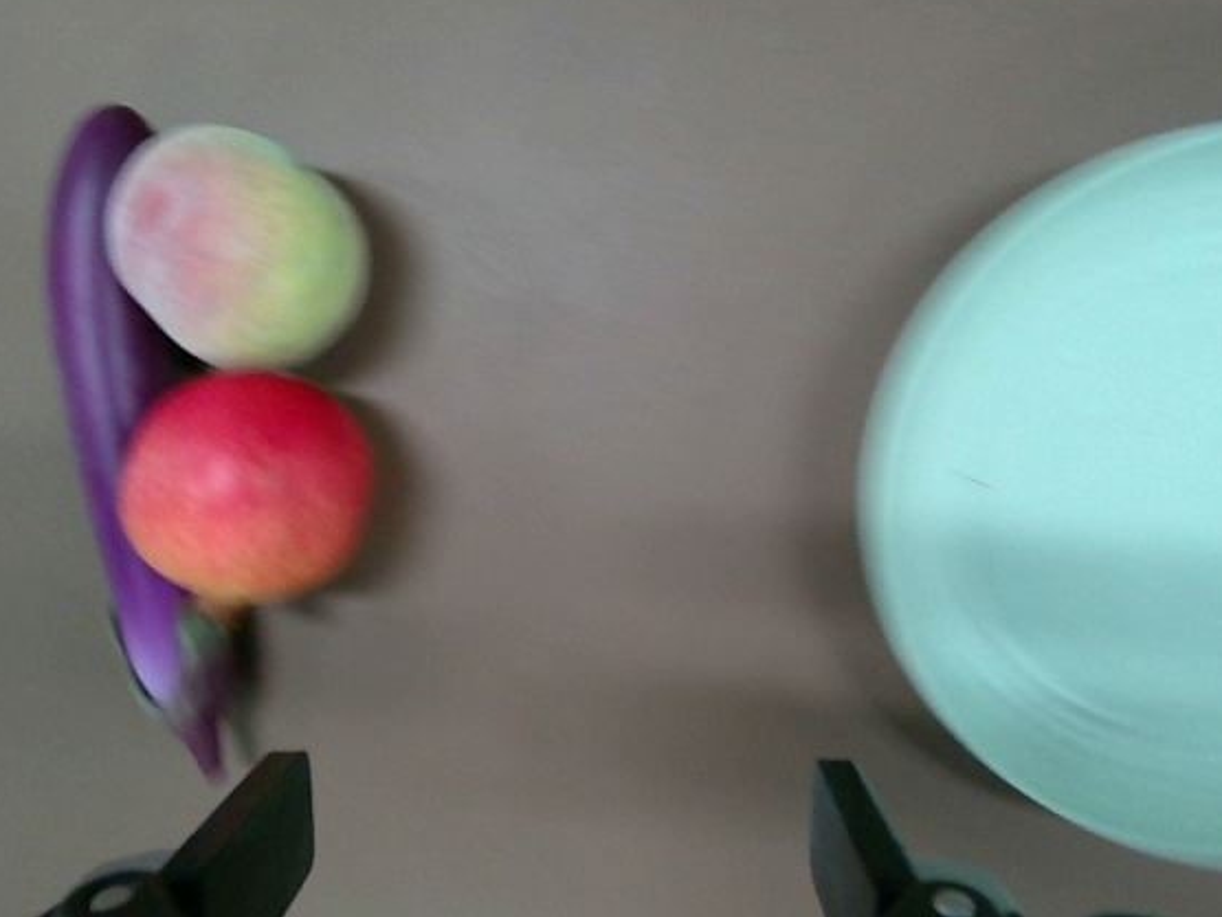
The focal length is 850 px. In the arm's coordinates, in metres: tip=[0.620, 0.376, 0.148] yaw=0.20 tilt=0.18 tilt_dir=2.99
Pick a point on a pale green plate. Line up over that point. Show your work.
Pale green plate: pixel (1091, 471)
Spot straight below the gripper: (660, 605)
Offset right in the picture ≈ 0.144 m
Offset up in the picture ≈ 0.049 m
Picture right, in the arm's axes = (cos(yaw), sin(yaw)) = (cos(0.20), sin(0.20)) = (0.980, 0.199)
Picture up, in the arm's axes = (-sin(yaw), cos(yaw)) = (-0.199, 0.980)
Move = offset right × picture right + offset up × picture up = 0.144 × (0.980, 0.199) + 0.049 × (-0.199, 0.980) = (0.131, 0.077) m
Target = tip + move = (0.620, 0.376) + (0.131, 0.077) = (0.751, 0.453) m
Length of the move = √(0.131² + 0.077²) = 0.152 m
Lined up already (within 0.02 m)? 0.152 ≥ 0.02, so no
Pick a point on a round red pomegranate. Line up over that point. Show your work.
Round red pomegranate: pixel (251, 471)
Spot straight below the gripper: (660, 605)
Offset right in the picture ≈ -0.117 m
Offset up in the picture ≈ 0.053 m
Picture right, in the arm's axes = (cos(yaw), sin(yaw)) = (cos(0.20), sin(0.20)) = (0.980, 0.199)
Picture up, in the arm's axes = (-sin(yaw), cos(yaw)) = (-0.199, 0.980)
Move = offset right × picture right + offset up × picture up = -0.117 × (0.980, 0.199) + 0.053 × (-0.199, 0.980) = (-0.125, 0.029) m
Target = tip + move = (0.620, 0.376) + (-0.125, 0.029) = (0.495, 0.405) m
Length of the move = √((-0.125)² + 0.029²) = 0.128 m
Lined up already (within 0.02 m)? 0.128 ≥ 0.02, so no
